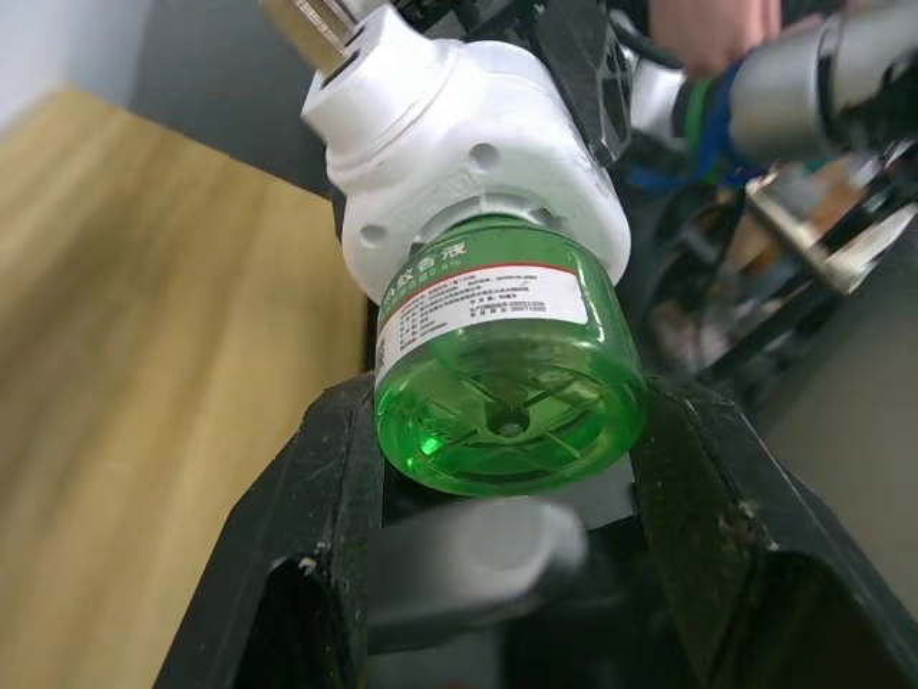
the green bottle real width: 3.8cm.
